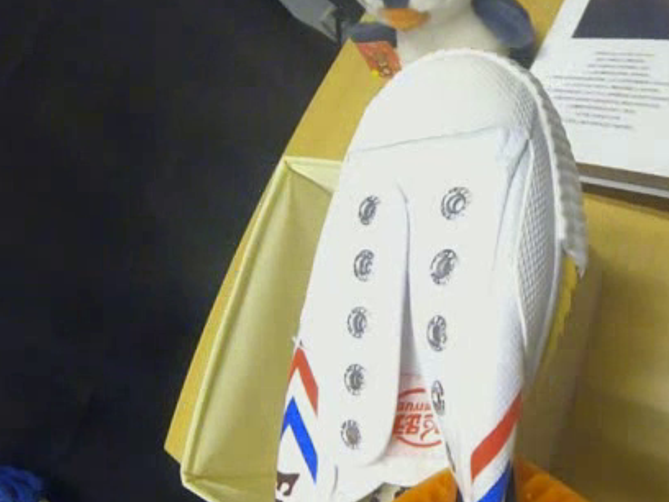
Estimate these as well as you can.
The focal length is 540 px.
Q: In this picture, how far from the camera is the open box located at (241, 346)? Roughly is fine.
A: Somewhere near 36 cm.
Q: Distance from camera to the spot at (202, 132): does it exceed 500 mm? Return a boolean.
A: true
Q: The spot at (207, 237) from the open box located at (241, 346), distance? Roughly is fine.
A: Just about 67 cm.
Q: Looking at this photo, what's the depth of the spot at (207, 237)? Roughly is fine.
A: Depth: 100 cm.
